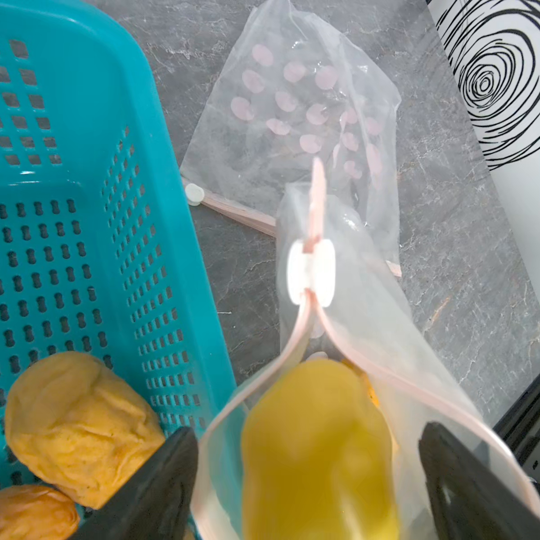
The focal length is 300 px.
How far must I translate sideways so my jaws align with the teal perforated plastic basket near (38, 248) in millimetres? 176 mm to the left.
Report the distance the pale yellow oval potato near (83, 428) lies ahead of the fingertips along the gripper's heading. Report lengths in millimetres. 39 mm.
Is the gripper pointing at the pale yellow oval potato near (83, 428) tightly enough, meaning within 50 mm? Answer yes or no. No.
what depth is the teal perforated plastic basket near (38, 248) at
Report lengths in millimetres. 198 mm.
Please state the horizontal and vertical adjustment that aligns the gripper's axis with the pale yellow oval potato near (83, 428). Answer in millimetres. 111 mm to the left, 45 mm down.
